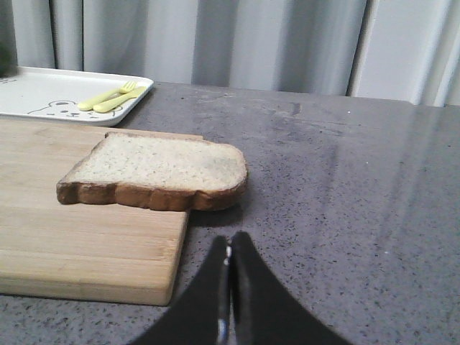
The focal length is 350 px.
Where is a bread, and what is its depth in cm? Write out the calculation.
Position in the image: (152, 172)
Endpoints: (73, 166), (246, 178)
Span in pixels = √((246 − 73)² + (178 − 166)²) = 173 px
True span ≈ 13.8 cm
Distance from the camera = focal length × true span ÷ span in pixels = 350 × 13.8 ÷ 173 = 27.9 cm
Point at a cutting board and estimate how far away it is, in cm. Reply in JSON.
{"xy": [113, 253], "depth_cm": 21.8}
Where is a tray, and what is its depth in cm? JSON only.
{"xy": [45, 93], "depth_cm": 57.0}
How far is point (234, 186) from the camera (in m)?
0.28
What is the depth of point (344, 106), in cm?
66.5
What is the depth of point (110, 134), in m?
0.35
